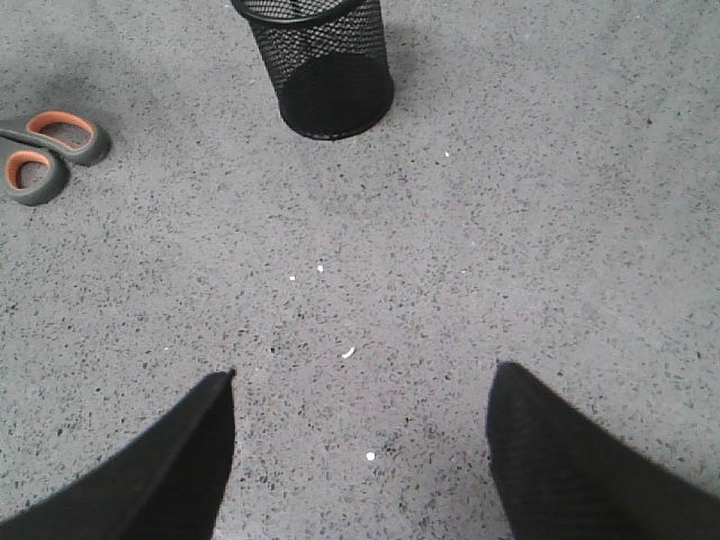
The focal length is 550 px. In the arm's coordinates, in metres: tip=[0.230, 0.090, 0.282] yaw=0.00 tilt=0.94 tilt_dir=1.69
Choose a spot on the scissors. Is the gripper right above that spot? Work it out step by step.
Scissors: pixel (24, 141)
Spot straight below the gripper: (427, 518)
Gap right in the picture ≈ -0.271 m
Gap up in the picture ≈ 0.264 m
Picture right, in the arm's axes = (cos(yaw), sin(yaw)) = (cos(0.00), sin(0.00)) = (1.000, 0.000)
Picture up, in the arm's axes = (-sin(yaw), cos(yaw)) = (0.000, 1.000)
Move = gap right × picture right + gap up × picture up = -0.271 × (1.000, 0.000) + 0.264 × (0.000, 1.000) = (-0.271, 0.264) m
Target = tip + move = (0.230, 0.090) + (-0.271, 0.264) = (-0.041, 0.354) m
Distance to move = √((-0.271)² + 0.264²) = 0.378 m
Lined up (within 0.02 m)? 0.378 ≥ 0.02, so no
